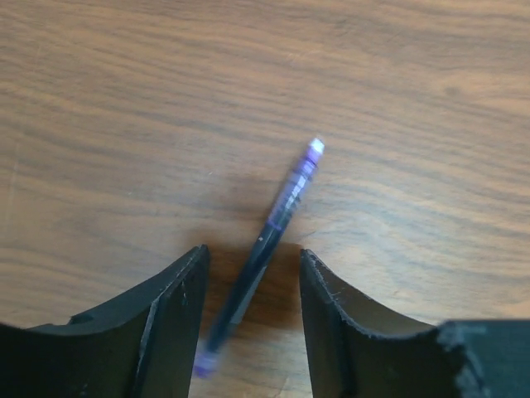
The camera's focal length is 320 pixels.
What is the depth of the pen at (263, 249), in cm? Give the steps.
Physical size ≈ 12.4 cm
Endpoints: (198, 376), (320, 140)
Size in pixels = √((320 − 198)² + (376 − 140)²) = 266 px
Distance from the camera = focal length × physical size ÷ size in pixels = 320 × 12.4 ÷ 266 = 14.9 cm
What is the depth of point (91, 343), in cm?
4.9
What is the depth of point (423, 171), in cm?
15.3
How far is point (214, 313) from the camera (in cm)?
15.0
